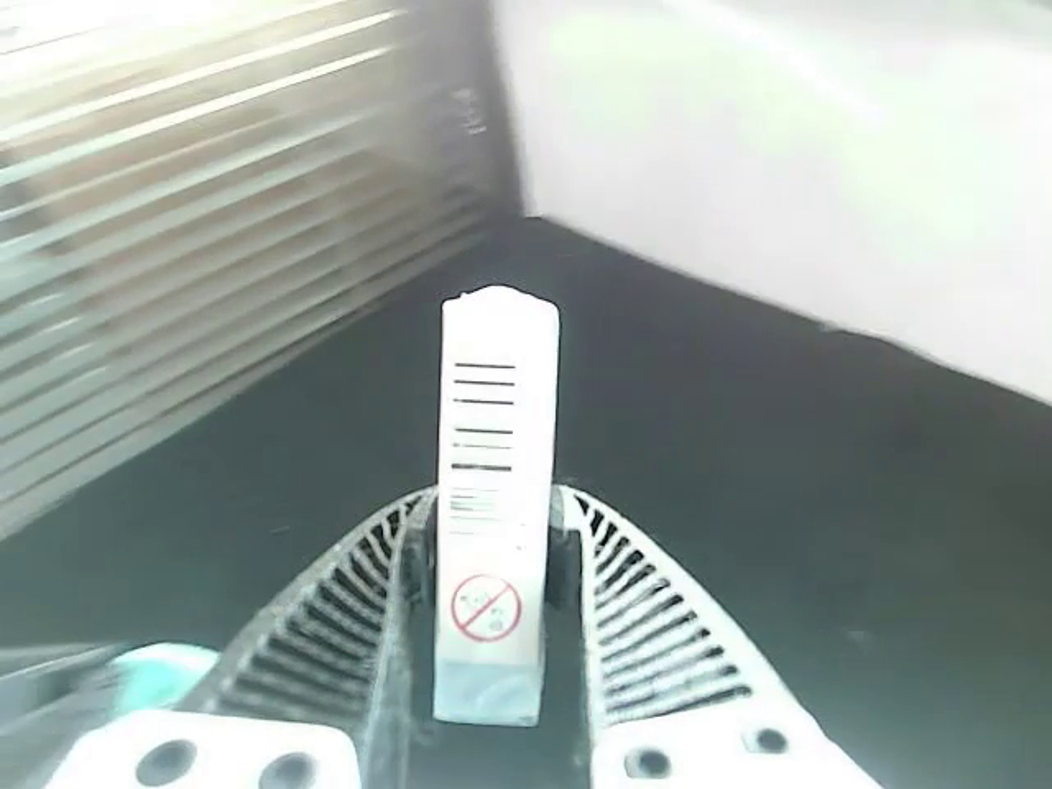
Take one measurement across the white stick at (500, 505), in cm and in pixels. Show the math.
Actual size: about 1.8 cm
Endpoints: (438, 503), (548, 507)
Size in the image = sqrt((548 - 438)^2 + (507 - 503)^2) = 110 px
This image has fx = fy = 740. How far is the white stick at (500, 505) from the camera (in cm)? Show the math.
Depth = focal length * actual size / size in the image = 740 * 1.8 / 110 = 12.1 cm
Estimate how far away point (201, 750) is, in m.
0.075
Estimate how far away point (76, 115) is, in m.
0.535
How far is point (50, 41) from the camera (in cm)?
51.5
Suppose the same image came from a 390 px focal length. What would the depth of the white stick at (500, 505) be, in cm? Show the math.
Depth = focal length * actual size / size in the image = 390 * 1.8 / 110 = 6.4 cm
